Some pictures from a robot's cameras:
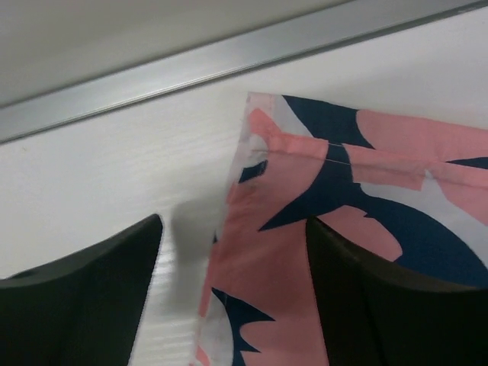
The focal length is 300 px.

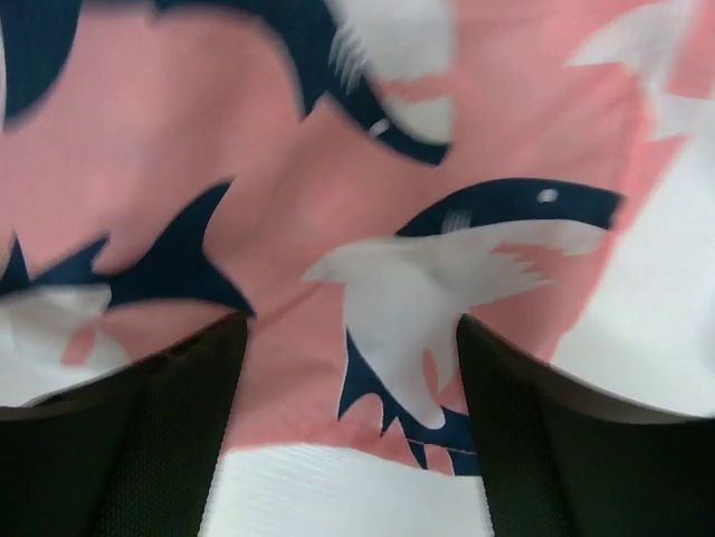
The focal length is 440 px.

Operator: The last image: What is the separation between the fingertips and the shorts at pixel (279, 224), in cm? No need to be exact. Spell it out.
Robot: Four centimetres
